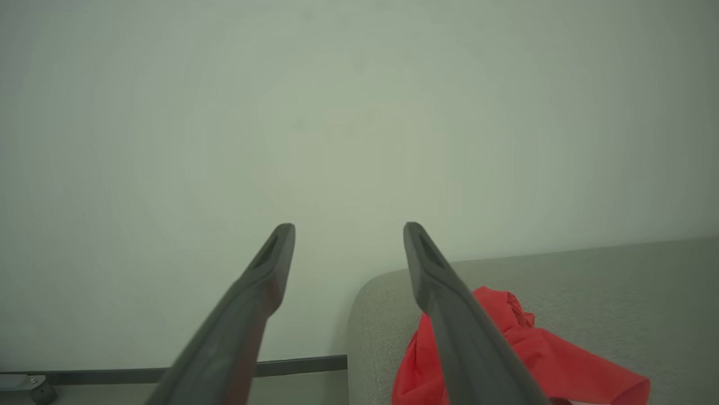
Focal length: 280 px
<question>How far does the camera sit from pixel (222, 71)?</question>
<answer>That's 17.9in.</answer>
<question>Give the depth of pixel (568, 76) relative to the camera.</question>
<answer>It's 18.1in away.</answer>
<question>Which is at a greater distance from the camera, pixel (280, 64) or pixel (387, 230)?</question>
<answer>It would be pixel (387, 230).</answer>
<question>distance from pixel (568, 76) to pixel (222, 71)?</question>
<answer>Best guess: 23.3in.</answer>
<question>In this picture, how far from the camera is pixel (88, 64)?</question>
<answer>Looks like 17.3in.</answer>
<question>How far off is pixel (128, 219) from whoever took this picture?</question>
<answer>Maybe 21.6in.</answer>
<question>In this picture, how far from the camera is pixel (299, 208)?</question>
<answer>Roughly 21.6in.</answer>
